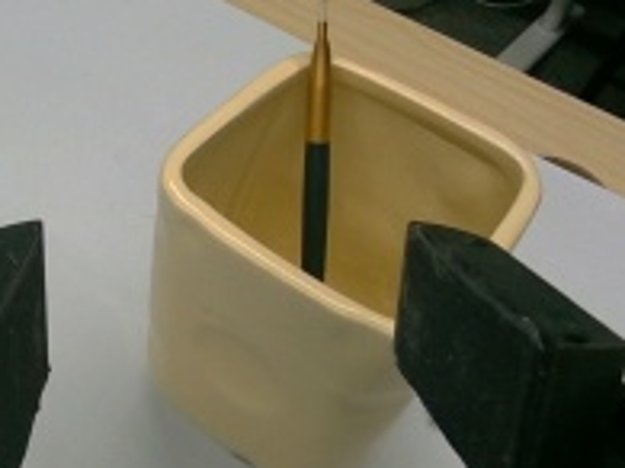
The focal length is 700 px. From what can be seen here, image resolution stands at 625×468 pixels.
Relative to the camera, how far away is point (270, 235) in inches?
9.96

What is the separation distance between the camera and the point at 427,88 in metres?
0.445

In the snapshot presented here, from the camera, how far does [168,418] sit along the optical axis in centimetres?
24.8

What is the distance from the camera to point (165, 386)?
0.782 ft

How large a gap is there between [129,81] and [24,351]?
302 mm

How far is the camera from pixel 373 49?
1.500ft

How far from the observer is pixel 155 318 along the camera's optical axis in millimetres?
214

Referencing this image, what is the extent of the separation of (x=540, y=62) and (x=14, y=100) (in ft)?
4.818

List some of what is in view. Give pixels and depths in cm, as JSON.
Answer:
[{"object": "pen", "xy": [315, 149], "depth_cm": 21.6}, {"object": "cup", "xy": [290, 360], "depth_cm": 17.8}]

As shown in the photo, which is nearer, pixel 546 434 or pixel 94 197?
pixel 546 434

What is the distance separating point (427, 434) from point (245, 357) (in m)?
0.106

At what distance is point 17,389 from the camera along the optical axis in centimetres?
7.7

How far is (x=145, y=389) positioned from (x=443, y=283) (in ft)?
0.605

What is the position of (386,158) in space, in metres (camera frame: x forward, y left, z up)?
(0.230, -0.022, 0.024)

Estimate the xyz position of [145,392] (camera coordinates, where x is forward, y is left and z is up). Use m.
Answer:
(0.252, 0.061, -0.059)

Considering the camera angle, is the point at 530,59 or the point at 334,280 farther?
the point at 530,59

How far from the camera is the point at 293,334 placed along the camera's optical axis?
0.562 feet

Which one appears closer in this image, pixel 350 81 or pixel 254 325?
pixel 254 325
